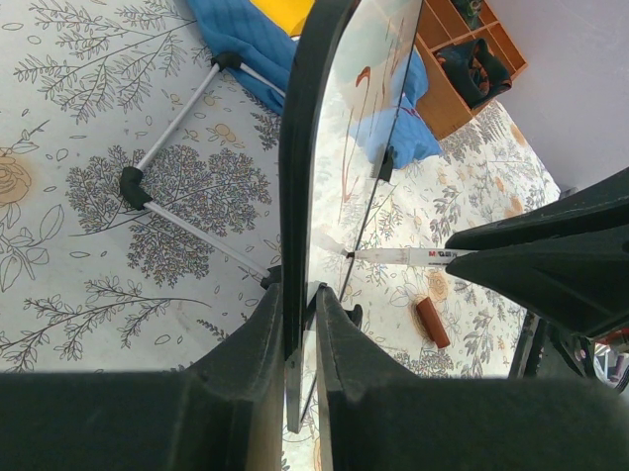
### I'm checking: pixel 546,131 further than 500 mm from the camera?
yes

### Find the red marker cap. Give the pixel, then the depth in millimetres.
432,322, 347 mm

